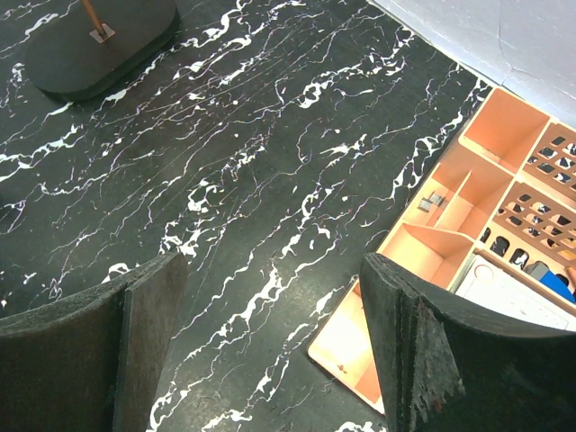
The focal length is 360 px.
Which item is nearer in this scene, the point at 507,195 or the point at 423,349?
the point at 423,349

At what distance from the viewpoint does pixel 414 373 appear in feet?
0.30

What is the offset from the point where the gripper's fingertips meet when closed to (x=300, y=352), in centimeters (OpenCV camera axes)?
(2.0, 11.9, 21.3)

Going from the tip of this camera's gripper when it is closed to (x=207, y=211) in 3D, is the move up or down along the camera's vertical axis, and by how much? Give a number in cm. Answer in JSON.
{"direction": "up", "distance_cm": 2.6}

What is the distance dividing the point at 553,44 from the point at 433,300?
0.48m

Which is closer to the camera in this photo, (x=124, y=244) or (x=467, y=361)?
(x=467, y=361)

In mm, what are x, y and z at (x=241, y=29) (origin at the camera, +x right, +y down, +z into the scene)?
(-66, -267, 495)

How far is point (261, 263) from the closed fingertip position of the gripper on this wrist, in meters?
0.24

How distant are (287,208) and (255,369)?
0.18 meters

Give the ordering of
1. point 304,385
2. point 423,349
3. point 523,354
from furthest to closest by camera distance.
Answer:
point 304,385, point 423,349, point 523,354

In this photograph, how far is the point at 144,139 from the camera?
43.9 cm

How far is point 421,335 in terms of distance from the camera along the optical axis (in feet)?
0.29

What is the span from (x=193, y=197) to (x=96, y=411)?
1.140ft

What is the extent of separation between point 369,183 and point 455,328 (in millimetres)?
360

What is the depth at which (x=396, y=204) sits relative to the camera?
1.355 ft

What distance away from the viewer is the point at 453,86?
466mm

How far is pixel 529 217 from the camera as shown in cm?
38.1

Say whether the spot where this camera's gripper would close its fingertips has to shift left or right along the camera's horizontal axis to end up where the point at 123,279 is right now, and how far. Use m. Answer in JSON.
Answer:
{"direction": "left", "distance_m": 0.041}

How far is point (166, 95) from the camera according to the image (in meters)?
0.46

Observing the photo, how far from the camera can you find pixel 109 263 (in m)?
0.39

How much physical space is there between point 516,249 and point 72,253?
498mm

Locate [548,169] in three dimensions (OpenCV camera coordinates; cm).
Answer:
(30.5, -5.8, 41.1)

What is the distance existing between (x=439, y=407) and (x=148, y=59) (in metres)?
0.53

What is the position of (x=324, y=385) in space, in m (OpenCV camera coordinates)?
(0.036, 0.166, 0.352)

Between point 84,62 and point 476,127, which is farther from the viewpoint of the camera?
point 84,62

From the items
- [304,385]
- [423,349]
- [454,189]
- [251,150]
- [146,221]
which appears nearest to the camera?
[423,349]

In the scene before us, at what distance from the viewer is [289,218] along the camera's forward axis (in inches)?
16.04
